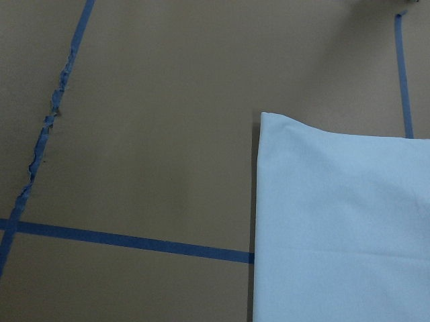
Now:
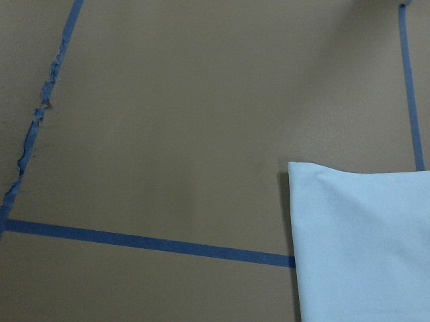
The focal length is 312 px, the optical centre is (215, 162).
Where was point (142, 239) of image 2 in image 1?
[146, 240]
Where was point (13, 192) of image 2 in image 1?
[25, 196]
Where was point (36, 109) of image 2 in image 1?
[46, 117]
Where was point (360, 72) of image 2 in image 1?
[357, 80]
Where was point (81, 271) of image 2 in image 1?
[88, 271]
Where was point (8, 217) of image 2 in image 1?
[20, 219]
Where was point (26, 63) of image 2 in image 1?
[36, 72]
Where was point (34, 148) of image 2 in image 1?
[44, 154]
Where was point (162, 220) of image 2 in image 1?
[166, 223]
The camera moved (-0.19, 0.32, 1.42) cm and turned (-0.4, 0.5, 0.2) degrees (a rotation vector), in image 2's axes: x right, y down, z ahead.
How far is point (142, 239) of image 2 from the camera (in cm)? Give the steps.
Same point in image 1: (146, 240)
Lens distortion: small
Corrected for the turn = (146, 240) rotated by (0.4, -0.5, -0.2) degrees = (144, 238)
Parallax in x = 144 - 142 = 2 px, too small to triangulate
Estimated depth ≈ 27.8 cm
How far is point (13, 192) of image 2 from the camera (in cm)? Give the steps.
Same point in image 1: (25, 196)
Lens distortion: small
Corrected for the turn = (25, 196) rotated by (0.4, -0.5, -0.2) degrees = (22, 195)
Parallax in x = 22 - 13 = 9 px, too small to triangulate
Estimated depth ≈ 27.8 cm
